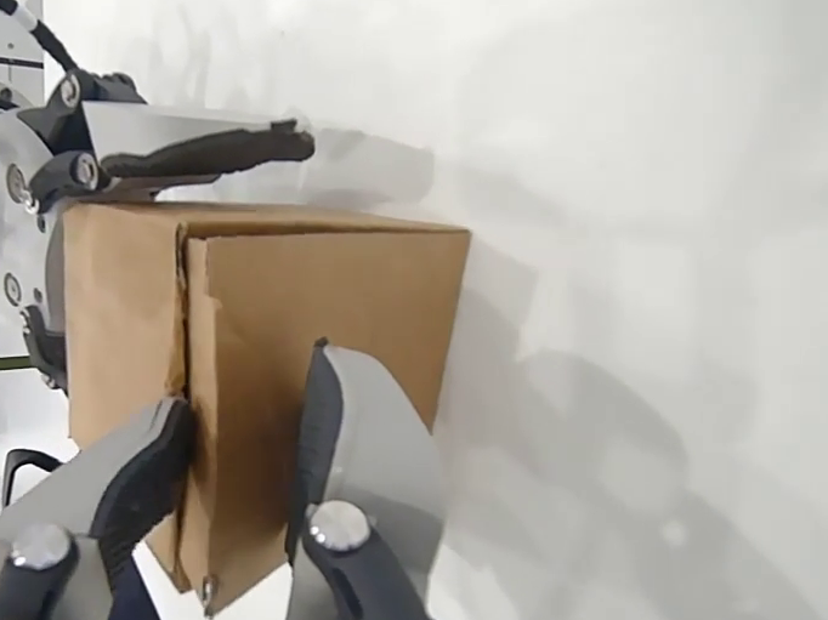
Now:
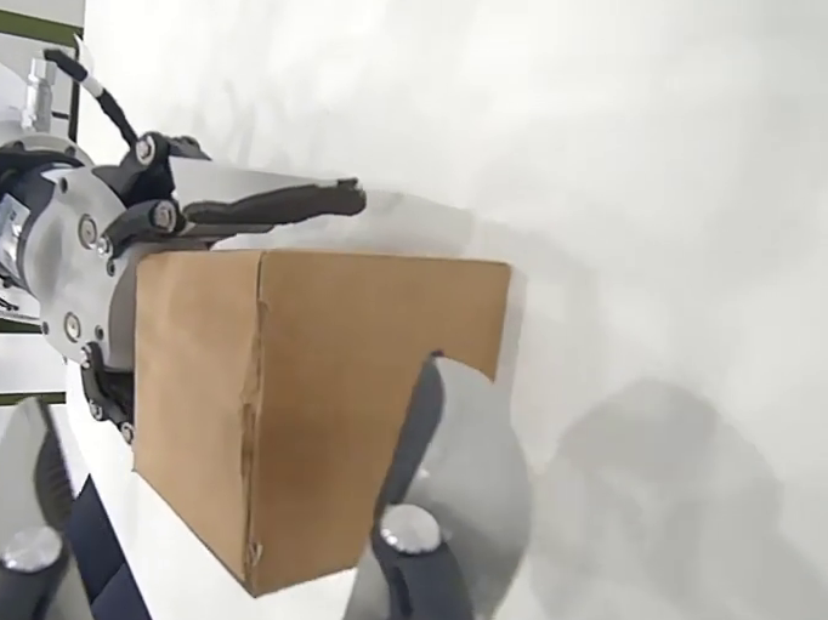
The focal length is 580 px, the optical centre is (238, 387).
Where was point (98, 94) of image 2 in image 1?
[33, 27]
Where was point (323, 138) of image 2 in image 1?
[278, 68]
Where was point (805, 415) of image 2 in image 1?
[808, 370]
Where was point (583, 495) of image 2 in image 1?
[555, 462]
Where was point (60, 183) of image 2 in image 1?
out of view
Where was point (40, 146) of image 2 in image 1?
out of view
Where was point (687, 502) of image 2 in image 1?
[669, 472]
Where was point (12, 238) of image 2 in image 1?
out of view
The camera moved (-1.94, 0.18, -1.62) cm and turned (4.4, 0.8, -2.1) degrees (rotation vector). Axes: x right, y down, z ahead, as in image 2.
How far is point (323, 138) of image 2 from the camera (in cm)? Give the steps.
Same point in image 1: (278, 68)
Lens distortion: small
Without the rotation = (278, 68) rotated by (-4.4, -0.8, 2.1) degrees = (279, 125)
Shift in x = 279 - 323 = -44 px
Pixels from centre = 279 - 238 = 41 px
Depth = (focal length * move right - pixels from centre * move ahead) / shift = (580 * (-1.94) - 41 * (-1.62)) / (-44) = (-1125.2 - (-66.42)) / (-44) = -1058.78 / (-44) = 24.1 cm
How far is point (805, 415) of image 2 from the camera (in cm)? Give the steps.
Same point in image 1: (808, 370)
Lens distortion: too large to triangulate
Depth by eye ~ 10.4 cm
